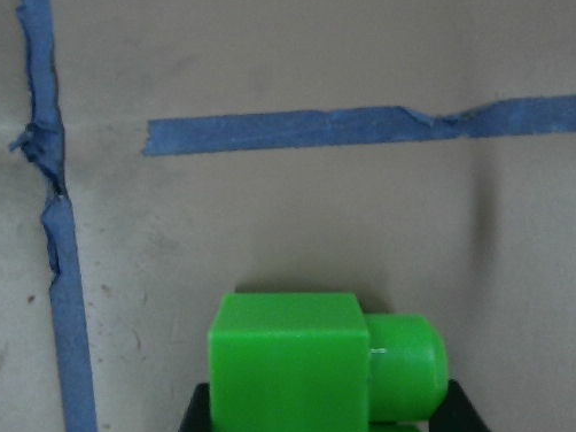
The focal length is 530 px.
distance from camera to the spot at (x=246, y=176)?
About 0.153 metres.
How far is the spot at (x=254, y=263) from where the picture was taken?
About 0.157 metres.
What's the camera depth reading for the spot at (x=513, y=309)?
About 0.156 metres.
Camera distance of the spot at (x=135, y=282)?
About 0.159 metres.
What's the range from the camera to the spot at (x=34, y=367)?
About 0.165 metres.
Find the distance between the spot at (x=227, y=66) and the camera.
About 0.148 metres.
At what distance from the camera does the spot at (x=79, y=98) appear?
About 0.151 metres.
